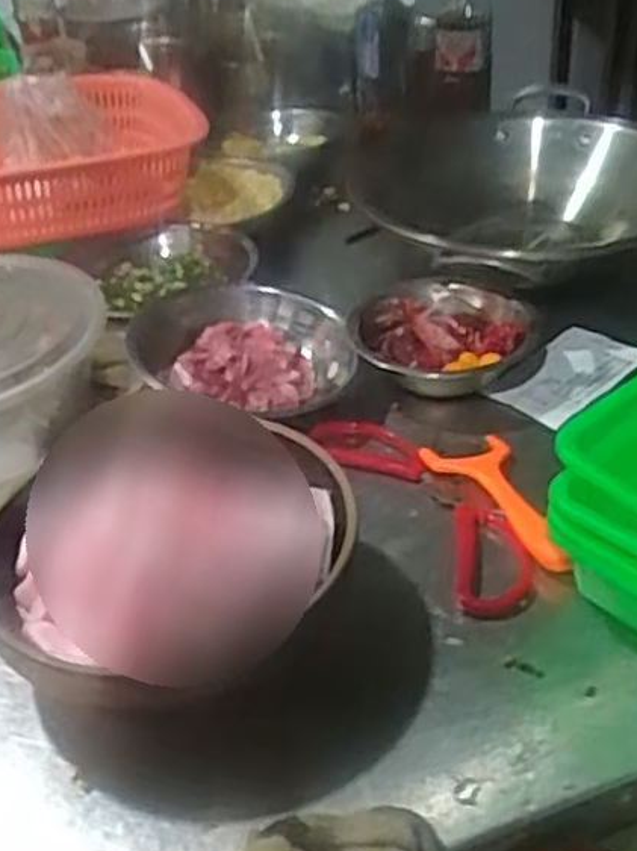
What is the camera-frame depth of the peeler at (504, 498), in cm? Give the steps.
Opposite edges: (422, 447), (566, 572)
Real span across the line of sight ≈ 13.3 cm
Span in pixels = √((566 - 422)² + (572 - 447)²) = 191 px
Focal length ≈ 970 px
Depth = focal length × real span / span in pixels = 970 × 13.3 / 191 = 67.5 cm
